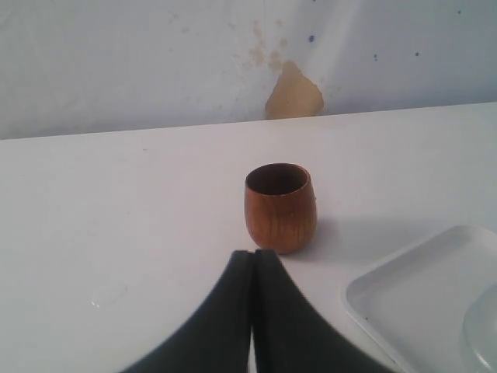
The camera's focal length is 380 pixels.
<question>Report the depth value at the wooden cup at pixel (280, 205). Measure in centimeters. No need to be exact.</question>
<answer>36 centimeters.</answer>
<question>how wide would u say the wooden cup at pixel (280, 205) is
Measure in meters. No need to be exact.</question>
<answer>0.07 meters.</answer>
